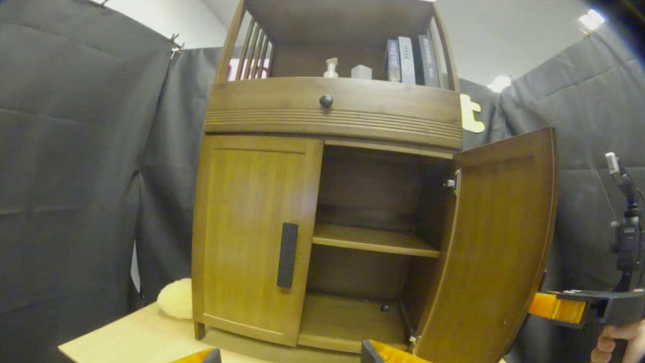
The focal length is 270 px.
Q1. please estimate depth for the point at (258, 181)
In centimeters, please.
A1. 58.2 centimeters

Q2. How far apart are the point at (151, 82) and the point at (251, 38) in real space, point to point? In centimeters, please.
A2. 69.7 centimeters

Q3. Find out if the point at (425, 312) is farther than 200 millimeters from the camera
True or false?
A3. true

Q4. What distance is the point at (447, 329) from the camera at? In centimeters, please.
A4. 39.9 centimeters

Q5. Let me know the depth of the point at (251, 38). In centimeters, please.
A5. 79.8 centimeters

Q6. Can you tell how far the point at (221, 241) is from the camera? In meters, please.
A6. 0.585 meters

